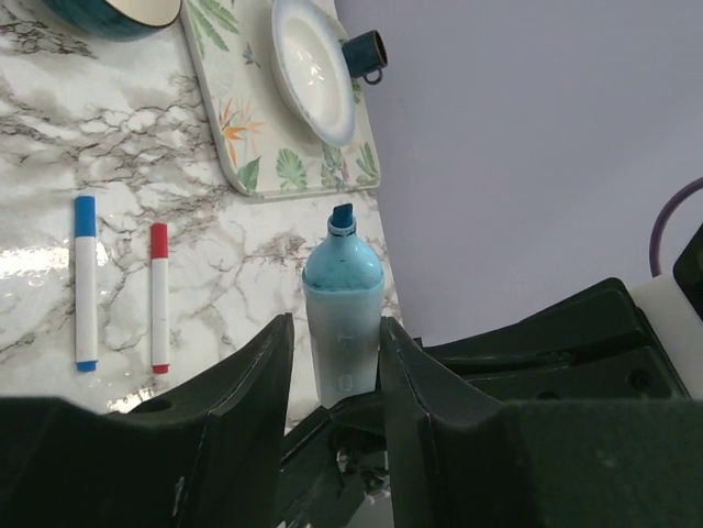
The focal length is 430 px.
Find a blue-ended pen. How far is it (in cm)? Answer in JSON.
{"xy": [86, 219], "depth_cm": 30.2}
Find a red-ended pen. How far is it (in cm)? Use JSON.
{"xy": [159, 230], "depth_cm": 35.8}
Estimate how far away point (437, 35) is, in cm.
80.8
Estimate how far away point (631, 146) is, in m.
0.705
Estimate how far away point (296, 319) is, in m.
0.526
